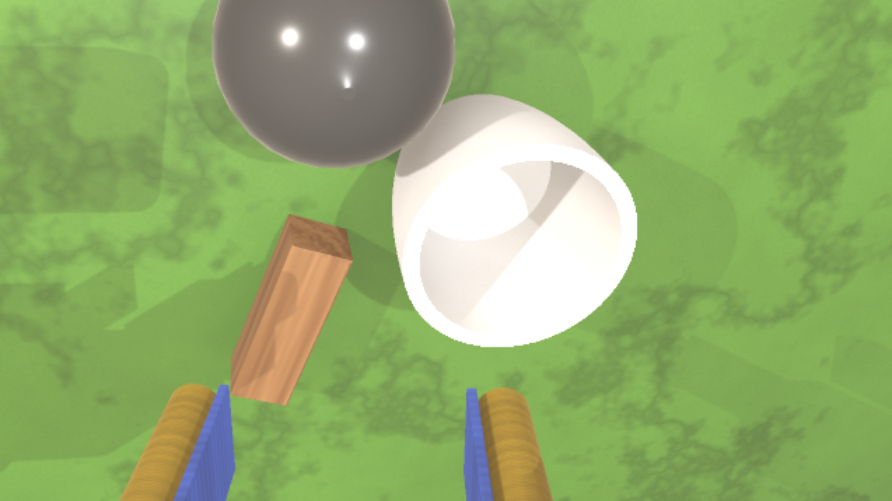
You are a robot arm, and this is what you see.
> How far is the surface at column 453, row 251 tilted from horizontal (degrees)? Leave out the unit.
78
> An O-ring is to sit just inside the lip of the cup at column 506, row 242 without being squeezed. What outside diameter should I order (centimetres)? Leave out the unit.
5.3
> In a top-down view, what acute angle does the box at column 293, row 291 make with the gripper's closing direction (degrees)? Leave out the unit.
67
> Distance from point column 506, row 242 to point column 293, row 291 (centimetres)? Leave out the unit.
6.7
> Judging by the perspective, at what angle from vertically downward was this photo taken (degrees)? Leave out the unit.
36
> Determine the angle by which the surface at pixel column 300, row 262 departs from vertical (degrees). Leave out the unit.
90
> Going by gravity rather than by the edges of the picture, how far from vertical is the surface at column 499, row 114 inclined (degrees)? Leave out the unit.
7
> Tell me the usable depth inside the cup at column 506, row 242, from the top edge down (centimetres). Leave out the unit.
4.0
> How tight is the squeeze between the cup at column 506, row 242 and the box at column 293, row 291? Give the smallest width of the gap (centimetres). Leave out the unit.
1.5
